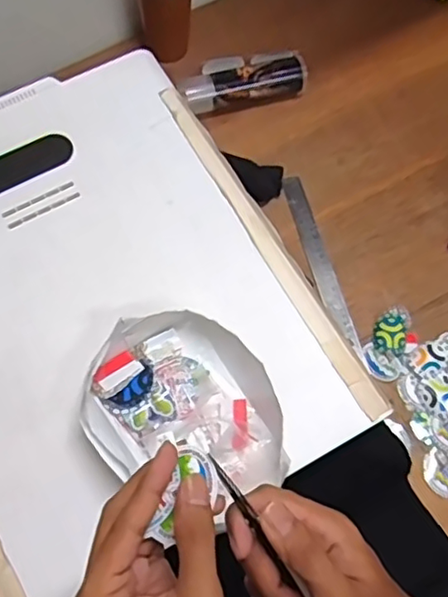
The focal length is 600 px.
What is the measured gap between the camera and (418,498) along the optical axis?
0.699 m

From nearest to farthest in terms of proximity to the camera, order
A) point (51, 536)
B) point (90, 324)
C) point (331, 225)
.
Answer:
point (51, 536), point (90, 324), point (331, 225)

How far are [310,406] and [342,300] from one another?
0.256 meters

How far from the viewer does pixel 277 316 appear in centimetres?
60.4

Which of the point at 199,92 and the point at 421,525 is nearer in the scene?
the point at 421,525

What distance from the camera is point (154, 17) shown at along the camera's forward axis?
884mm

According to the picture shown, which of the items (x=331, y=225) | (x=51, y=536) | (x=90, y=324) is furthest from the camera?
(x=331, y=225)

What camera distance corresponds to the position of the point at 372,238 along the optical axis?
2.744ft

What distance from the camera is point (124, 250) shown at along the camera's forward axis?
0.624 meters

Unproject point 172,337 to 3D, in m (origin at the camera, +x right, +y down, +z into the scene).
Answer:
(-0.050, 0.038, 0.584)

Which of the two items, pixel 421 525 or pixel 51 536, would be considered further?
pixel 421 525

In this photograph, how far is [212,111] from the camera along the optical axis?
891mm

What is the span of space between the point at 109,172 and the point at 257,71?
34.7cm

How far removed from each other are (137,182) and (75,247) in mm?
97

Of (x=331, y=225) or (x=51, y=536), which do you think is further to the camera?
(x=331, y=225)

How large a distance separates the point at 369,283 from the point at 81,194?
0.395 m

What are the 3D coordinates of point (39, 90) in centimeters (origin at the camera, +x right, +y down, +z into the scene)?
(-21.3, -23.8, 70.2)

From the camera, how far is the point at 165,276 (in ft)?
2.003

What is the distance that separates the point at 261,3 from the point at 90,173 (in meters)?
0.498

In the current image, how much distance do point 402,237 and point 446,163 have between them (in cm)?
14.0

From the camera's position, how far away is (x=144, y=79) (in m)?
0.703

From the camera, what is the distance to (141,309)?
0.600m

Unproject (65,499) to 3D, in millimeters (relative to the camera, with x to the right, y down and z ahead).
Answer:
(-143, 182, 523)
